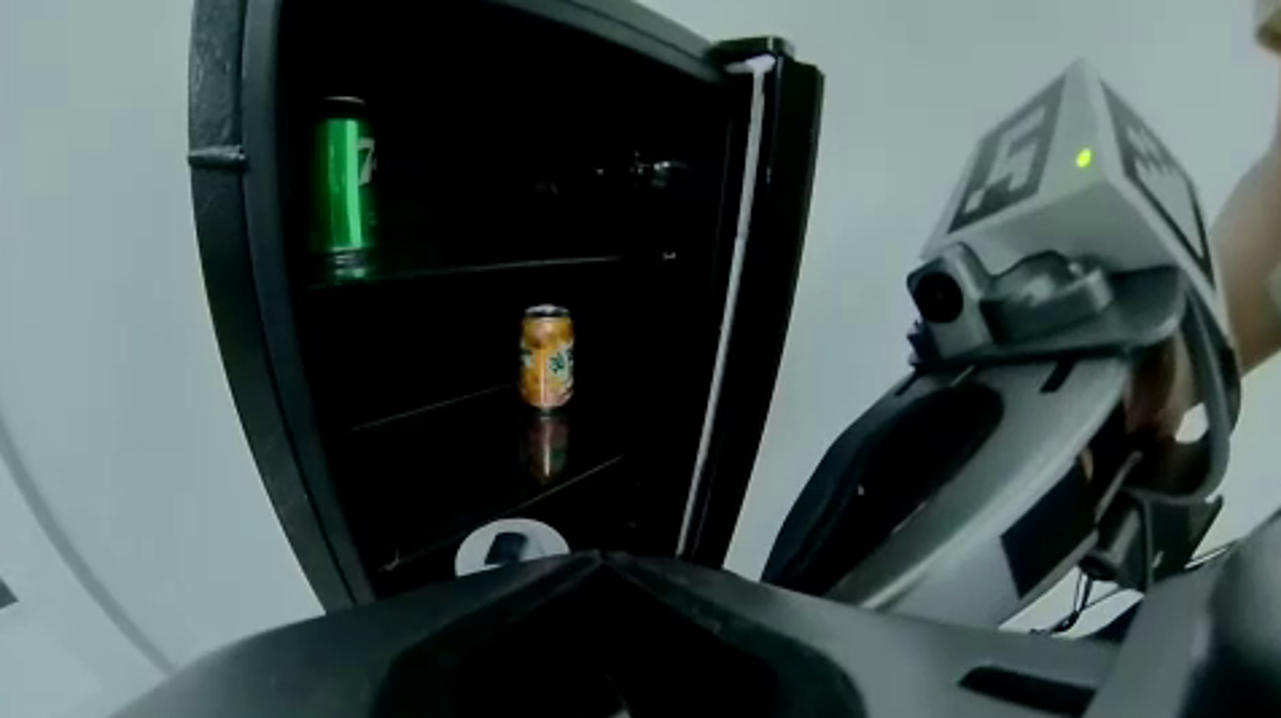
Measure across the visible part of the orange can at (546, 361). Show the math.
Real span ≈ 11.9 cm
Opposite edges: (546, 305), (546, 407)
Span in the image = 407 - 305 = 102 px
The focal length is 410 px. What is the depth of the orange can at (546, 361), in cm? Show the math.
Depth = focal length * real span / span in the image = 410 * 11.9 / 102 = 47.8 cm
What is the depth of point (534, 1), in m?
0.17
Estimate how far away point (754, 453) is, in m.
0.40
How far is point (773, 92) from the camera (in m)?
0.27
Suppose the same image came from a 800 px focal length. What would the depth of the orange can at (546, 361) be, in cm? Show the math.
Depth = focal length * real span / span in the image = 800 * 11.9 / 102 = 93.3 cm
